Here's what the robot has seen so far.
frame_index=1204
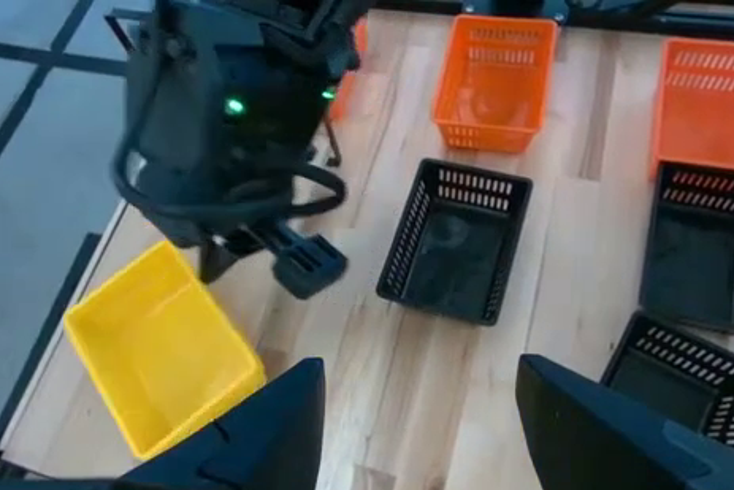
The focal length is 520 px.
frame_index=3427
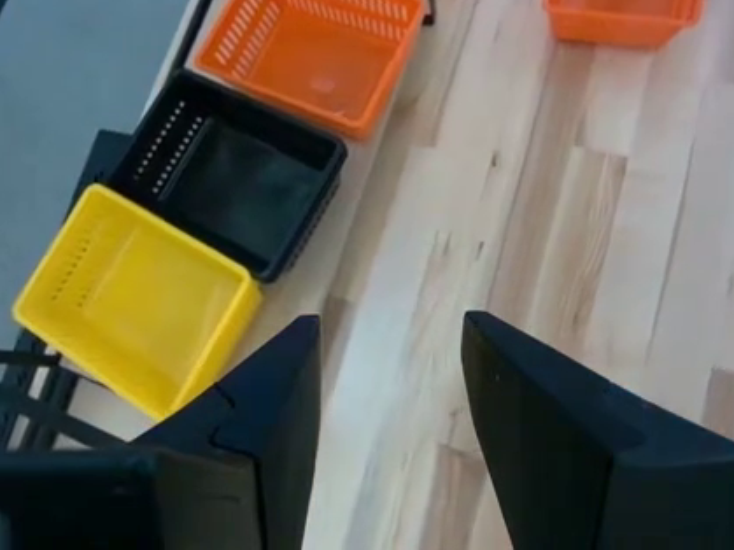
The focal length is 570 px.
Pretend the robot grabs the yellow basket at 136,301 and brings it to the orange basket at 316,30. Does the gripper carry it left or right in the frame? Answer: Right.
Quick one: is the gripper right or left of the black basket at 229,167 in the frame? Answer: Right.
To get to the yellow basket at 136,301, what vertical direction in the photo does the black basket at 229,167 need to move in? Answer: Down.
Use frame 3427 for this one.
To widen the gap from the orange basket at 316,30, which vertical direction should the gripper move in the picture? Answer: Down.
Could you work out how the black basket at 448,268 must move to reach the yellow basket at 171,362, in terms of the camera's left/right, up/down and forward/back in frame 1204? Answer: Left 26.9 cm, then down 9.1 cm, then back 4.0 cm.
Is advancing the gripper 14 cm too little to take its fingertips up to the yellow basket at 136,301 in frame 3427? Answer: Yes.
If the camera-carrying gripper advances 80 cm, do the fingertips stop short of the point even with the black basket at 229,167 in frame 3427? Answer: No.
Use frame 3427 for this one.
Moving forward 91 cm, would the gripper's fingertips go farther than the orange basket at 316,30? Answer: Yes.
